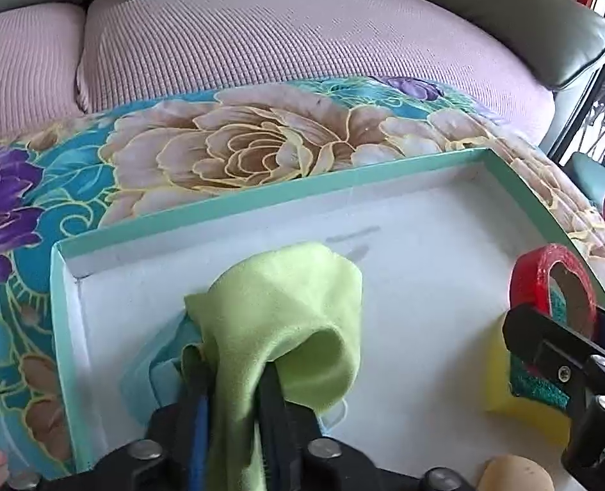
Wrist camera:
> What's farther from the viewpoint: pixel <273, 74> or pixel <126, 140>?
pixel <273, 74>
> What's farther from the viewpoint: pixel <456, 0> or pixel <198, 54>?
pixel <456, 0>
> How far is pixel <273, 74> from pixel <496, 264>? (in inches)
11.0
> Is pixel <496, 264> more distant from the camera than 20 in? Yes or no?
no
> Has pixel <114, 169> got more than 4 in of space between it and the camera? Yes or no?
yes
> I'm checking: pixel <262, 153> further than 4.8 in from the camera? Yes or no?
yes
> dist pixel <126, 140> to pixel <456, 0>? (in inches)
32.0
